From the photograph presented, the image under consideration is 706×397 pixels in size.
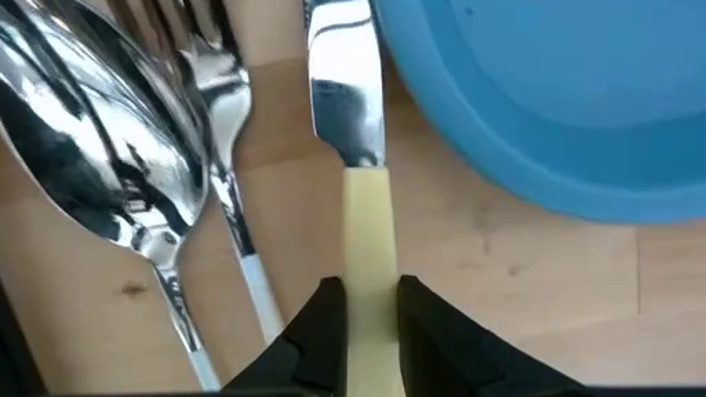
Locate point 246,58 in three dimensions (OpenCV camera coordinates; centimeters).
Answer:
(-2.8, -3.7, 11.6)

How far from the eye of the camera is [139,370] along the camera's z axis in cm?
13.0

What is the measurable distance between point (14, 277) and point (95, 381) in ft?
0.130

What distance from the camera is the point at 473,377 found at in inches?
2.44

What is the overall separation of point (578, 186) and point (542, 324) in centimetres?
4.9

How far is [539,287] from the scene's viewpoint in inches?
5.34

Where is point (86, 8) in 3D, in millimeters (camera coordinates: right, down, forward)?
(-65, -46, 105)

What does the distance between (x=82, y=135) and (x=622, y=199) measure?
13.6cm

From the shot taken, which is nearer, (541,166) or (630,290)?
(541,166)

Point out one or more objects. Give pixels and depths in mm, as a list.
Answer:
- yellow-handled knife (342, 93): 103 mm
- spoon (86, 148): 112 mm
- fork (199, 86): 112 mm

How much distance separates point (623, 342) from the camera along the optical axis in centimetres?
14.2

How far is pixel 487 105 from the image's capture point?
4.43 inches

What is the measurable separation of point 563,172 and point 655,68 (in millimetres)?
42

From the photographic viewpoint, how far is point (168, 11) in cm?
11.0

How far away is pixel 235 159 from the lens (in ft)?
0.392

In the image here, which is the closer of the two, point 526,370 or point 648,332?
point 526,370

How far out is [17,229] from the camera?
0.385 ft

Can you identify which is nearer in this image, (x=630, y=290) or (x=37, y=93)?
(x=37, y=93)
